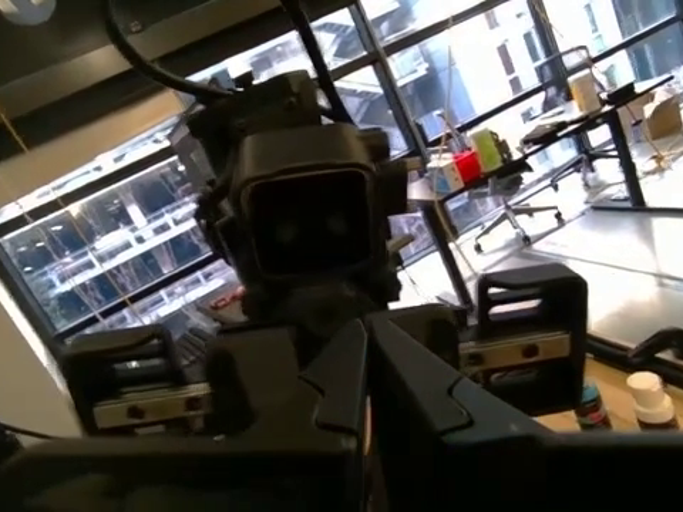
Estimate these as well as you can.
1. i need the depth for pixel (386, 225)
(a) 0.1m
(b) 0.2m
b
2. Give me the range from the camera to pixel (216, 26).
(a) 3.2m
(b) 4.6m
a
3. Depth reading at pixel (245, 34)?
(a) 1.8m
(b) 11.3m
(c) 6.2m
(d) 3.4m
d
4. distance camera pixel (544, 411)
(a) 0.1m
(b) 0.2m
b
